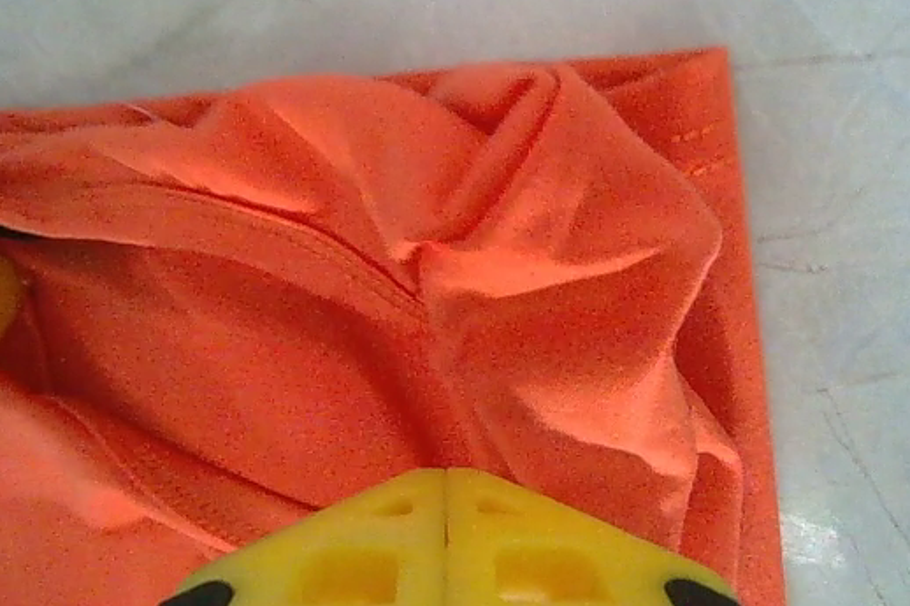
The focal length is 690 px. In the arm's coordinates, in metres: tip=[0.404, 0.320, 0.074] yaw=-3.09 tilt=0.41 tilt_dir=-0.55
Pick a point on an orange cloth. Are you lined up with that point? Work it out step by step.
Orange cloth: at (311, 288)
Spot straight below the gripper: (502, 410)
Gap right in the image ≈ -0.044 m
Gap up in the image ≈ 0.014 m
Image right, in the arm's axes = (cos(yaw), sin(yaw)) = (cos(-3.09), sin(-3.09)) = (-0.999, -0.052)
Image up, in the arm's axes = (-sin(yaw), cos(yaw)) = (0.052, -0.999)
Move = gap right · image right + gap up · image up = -0.044 · (-0.999, -0.052) + 0.014 · (0.052, -0.999) = (0.045, -0.012) m
Goal = tip + move = (0.404, 0.320) + (0.045, -0.012) = (0.449, 0.308) m
Distance to move = √(0.045² + (-0.012)²) = 0.047 m
Lined up (within 0.02 m)? 0.047 ≥ 0.02, so no
